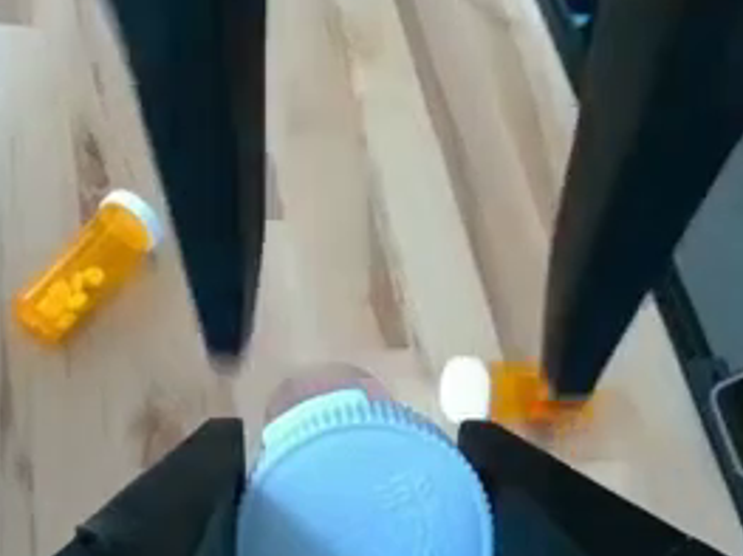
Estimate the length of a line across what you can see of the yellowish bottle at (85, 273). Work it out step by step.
True size ≈ 6.6 cm
Endpoints: (32, 334), (148, 203)
Size in pixels = √((148 − 32)² + (334 − 203)²) = 175 px
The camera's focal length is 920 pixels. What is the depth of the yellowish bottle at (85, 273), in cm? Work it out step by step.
Depth = focal length × true size / size in pixels = 920 × 6.6 / 175 = 34.7 cm
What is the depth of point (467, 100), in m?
0.468
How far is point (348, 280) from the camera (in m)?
0.394
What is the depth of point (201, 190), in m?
0.092
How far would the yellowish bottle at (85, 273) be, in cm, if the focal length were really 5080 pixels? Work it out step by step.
Depth = focal length × true size / size in pixels = 5080 × 6.6 / 175 = 191.6 cm
